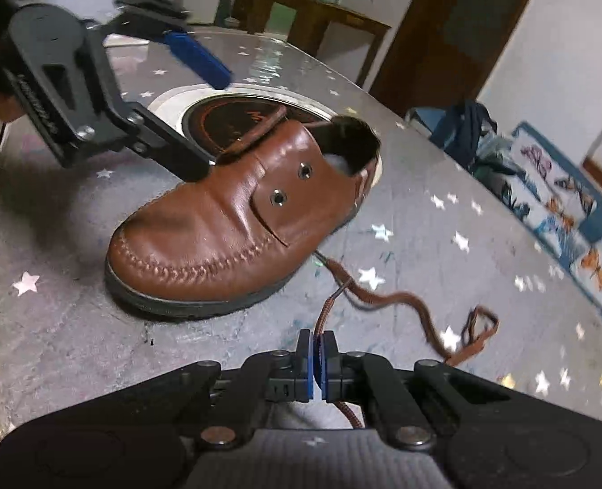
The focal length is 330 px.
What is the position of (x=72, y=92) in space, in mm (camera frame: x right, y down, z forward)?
(-91, -61, 98)

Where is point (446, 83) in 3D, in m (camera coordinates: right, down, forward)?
(1.088, -1.238, 2.124)

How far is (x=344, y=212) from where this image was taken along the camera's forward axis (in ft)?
0.855

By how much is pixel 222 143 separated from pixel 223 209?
0.188 metres

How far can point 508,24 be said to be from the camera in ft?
4.583

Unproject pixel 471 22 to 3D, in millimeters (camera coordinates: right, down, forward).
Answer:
(1228, -1664, 1798)

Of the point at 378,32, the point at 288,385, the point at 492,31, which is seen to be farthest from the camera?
the point at 378,32

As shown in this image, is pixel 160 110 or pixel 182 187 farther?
pixel 160 110

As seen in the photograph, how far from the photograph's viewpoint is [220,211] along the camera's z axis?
206 mm

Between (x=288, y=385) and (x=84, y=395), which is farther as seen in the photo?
(x=84, y=395)

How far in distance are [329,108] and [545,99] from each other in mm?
1720

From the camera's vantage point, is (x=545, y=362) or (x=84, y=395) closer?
(x=84, y=395)

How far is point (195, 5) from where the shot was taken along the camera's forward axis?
128.66 inches

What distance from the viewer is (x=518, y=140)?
1.433 metres

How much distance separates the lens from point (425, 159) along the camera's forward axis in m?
0.506

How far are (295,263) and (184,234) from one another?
7.7 cm

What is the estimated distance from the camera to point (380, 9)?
2128mm

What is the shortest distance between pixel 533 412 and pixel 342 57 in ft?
10.058

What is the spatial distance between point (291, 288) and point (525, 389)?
0.784 ft

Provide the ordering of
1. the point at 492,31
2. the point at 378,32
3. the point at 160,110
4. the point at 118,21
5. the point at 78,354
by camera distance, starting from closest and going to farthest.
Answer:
1. the point at 118,21
2. the point at 78,354
3. the point at 160,110
4. the point at 492,31
5. the point at 378,32

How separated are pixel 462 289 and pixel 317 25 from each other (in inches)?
117.23

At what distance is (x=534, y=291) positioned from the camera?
0.353 m

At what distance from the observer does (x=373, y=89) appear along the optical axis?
2.413m
